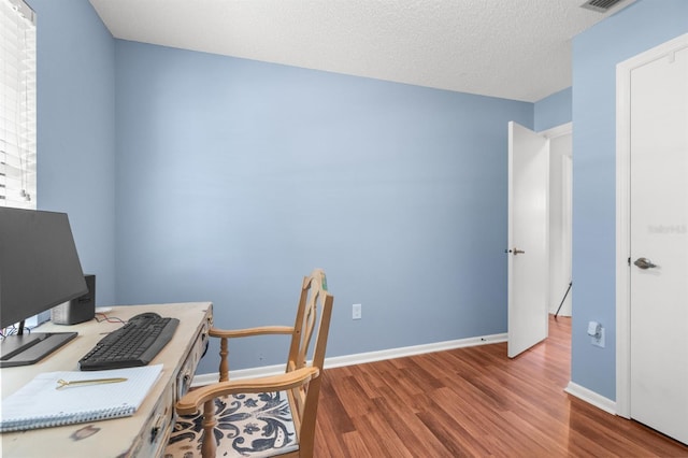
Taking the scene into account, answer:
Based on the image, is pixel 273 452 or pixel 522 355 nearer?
pixel 273 452

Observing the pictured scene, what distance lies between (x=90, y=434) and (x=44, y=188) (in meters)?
1.30

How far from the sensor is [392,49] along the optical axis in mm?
2248

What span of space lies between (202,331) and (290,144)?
62.7 inches

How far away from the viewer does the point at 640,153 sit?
5.86 feet

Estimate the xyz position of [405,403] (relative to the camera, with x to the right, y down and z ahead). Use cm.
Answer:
(42, 118, 201)

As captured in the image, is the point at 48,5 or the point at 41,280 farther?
the point at 48,5

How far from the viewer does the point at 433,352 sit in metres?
2.83

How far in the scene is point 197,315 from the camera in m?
1.41

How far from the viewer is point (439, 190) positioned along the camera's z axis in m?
2.90

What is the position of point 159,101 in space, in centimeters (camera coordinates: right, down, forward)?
(-135, -93, 217)

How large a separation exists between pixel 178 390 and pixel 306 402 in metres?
0.42

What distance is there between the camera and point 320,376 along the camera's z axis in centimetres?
104

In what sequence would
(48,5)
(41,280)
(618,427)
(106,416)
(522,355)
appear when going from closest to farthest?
1. (106,416)
2. (41,280)
3. (48,5)
4. (618,427)
5. (522,355)

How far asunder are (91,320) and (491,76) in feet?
10.9

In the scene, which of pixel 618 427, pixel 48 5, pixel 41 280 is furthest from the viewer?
pixel 618 427

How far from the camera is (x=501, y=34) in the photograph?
2.08 meters

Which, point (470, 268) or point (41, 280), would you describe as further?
point (470, 268)

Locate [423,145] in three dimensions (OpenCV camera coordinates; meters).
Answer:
(0.76, -0.80, 2.84)

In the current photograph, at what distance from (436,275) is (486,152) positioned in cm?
138

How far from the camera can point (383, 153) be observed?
2.70 m

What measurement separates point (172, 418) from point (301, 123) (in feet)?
7.05

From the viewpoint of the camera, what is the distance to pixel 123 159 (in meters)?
2.11
